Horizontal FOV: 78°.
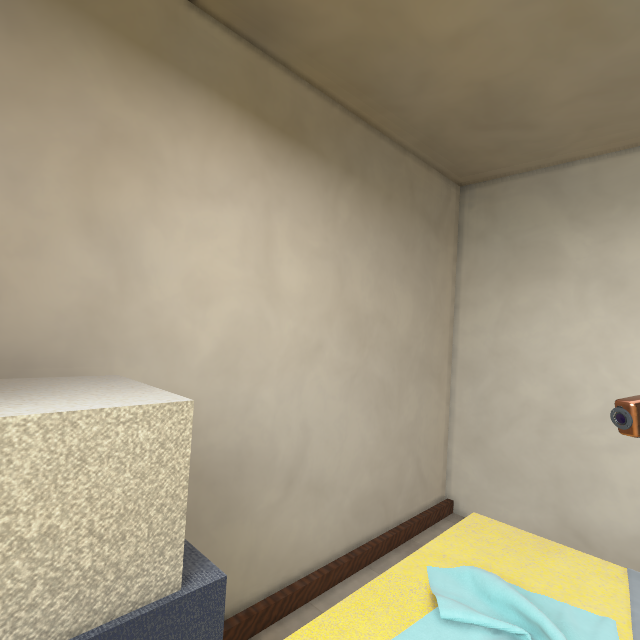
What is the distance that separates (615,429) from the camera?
2.29 meters

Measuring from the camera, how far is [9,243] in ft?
3.60

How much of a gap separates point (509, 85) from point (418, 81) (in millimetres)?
421

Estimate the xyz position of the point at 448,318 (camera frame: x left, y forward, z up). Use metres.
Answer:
(-0.970, 2.965, 0.011)

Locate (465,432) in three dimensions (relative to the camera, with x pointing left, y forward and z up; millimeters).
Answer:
(-1076, 2905, -832)

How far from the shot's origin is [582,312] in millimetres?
2439

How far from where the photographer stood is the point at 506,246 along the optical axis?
109.67 inches

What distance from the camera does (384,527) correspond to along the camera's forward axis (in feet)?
7.95

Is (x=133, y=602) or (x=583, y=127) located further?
(x=583, y=127)

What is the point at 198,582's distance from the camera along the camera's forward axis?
2.821ft

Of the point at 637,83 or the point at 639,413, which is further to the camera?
the point at 637,83

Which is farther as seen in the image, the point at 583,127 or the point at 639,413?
the point at 583,127

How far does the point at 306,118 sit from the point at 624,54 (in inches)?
52.65

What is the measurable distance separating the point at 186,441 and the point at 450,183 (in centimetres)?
277.2

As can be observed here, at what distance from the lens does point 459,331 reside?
2988 mm

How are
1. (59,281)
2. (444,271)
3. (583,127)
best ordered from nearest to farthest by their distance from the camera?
1. (59,281)
2. (583,127)
3. (444,271)

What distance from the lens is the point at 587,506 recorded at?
235.8cm

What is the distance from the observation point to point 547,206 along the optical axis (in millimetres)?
2617

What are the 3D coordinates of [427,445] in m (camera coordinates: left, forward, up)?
(-0.760, 2.778, -0.888)

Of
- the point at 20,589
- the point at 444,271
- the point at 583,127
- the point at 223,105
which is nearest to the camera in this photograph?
the point at 20,589

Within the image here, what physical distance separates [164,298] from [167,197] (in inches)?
14.33

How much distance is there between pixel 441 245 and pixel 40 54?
2.43 m

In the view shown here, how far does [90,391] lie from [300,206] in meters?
1.29
